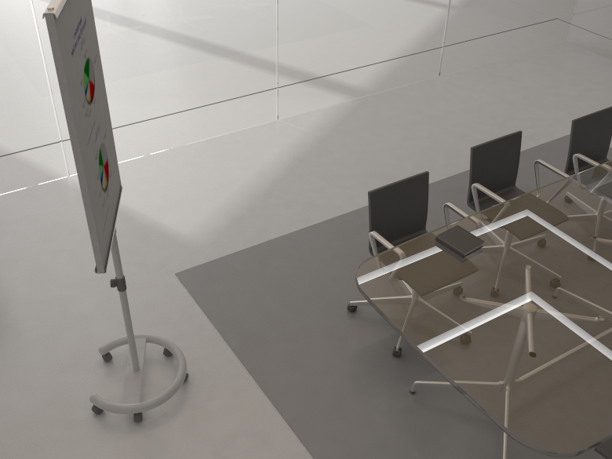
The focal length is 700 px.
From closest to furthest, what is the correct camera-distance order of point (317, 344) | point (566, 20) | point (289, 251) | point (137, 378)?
1. point (137, 378)
2. point (317, 344)
3. point (289, 251)
4. point (566, 20)

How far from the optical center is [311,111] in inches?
250

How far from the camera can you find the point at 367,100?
6.57 meters

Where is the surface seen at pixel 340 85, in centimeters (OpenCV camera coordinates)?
(31, -131, 639)

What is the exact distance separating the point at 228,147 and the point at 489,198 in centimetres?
230

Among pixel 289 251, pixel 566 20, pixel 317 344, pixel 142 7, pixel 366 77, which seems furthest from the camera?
pixel 566 20

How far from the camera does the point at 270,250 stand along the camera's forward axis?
15.2ft

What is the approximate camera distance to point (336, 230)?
15.9 feet

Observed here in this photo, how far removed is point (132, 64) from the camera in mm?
5188

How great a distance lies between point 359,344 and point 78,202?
95.6 inches

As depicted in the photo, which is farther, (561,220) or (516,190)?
(516,190)

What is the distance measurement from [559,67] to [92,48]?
574 centimetres

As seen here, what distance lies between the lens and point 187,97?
558 cm

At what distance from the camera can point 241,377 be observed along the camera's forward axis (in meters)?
3.73

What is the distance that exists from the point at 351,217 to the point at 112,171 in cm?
221

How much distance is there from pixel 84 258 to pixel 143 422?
1469 mm

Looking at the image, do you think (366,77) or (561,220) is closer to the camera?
(561,220)

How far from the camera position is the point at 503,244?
355 centimetres

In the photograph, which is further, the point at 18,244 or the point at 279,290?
the point at 18,244

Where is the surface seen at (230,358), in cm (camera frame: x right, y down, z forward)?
(-42, 72, 384)

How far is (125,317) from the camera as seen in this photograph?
338cm

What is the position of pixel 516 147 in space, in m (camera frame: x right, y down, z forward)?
(1.32, -0.51, 4.41)

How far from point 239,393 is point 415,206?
1.44 m
